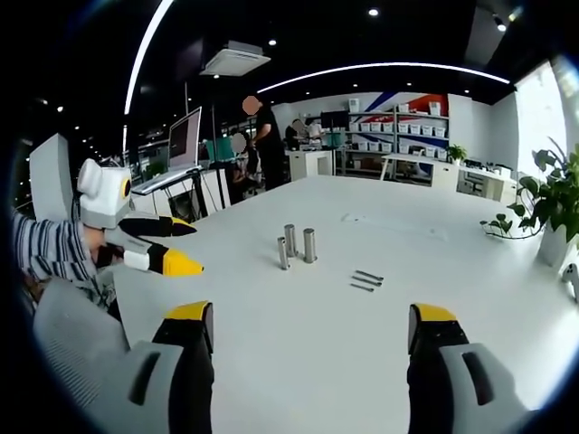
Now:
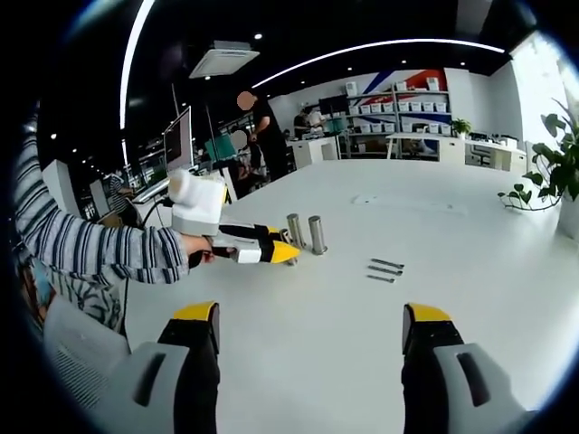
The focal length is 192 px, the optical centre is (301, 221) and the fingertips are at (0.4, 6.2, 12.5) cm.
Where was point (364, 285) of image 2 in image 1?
[348, 293]
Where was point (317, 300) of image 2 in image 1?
[307, 301]
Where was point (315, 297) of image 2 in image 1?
[305, 298]
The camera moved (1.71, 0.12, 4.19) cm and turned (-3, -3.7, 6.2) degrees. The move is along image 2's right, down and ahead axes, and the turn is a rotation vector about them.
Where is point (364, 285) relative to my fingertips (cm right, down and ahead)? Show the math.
In image 1: (348, 293)
Lens distortion: small
Without the rotation = (348, 293) rotated by (3, 3.7, -6.2) degrees = (367, 277)
Parallax in y = 277 − 285 = -8 px, too small to triangulate
Depth ≈ 23.8 cm
Right of the camera ≈ 8.5 cm
Down from the camera ≈ 8.6 cm
Offset = (right, down, depth) − fingertips = (8.5, 8.6, 23.8) − (0.4, 6.2, 12.5) = (8.1, 2.4, 11.3) cm
Between the fingers? no
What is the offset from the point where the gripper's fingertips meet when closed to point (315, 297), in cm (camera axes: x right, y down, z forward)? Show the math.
In image 1: (305, 298)
Lens distortion: too large to triangulate
Depth ≈ 24.0 cm
Right of the camera ≈ 1.8 cm
Down from the camera ≈ 10.0 cm
Offset = (right, down, depth) − fingertips = (1.8, 10.0, 24.0) − (0.4, 6.2, 12.5) = (1.4, 3.8, 11.5) cm
Between the fingers? no
